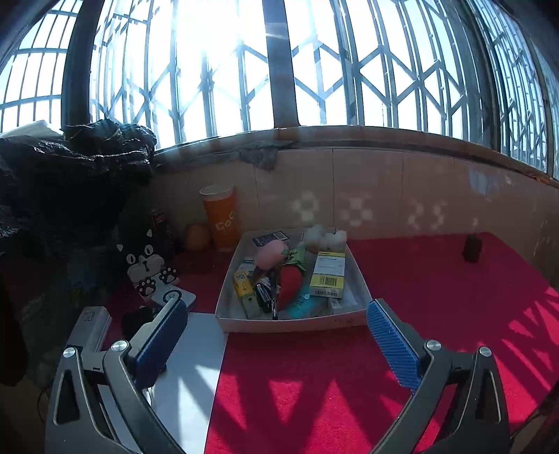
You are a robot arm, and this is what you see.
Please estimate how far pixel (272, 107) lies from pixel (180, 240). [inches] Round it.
19

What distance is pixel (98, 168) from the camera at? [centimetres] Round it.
28

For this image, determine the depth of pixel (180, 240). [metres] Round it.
0.60

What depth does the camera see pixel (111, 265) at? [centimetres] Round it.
39

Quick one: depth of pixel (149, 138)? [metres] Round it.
0.47

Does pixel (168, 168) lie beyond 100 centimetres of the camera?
no

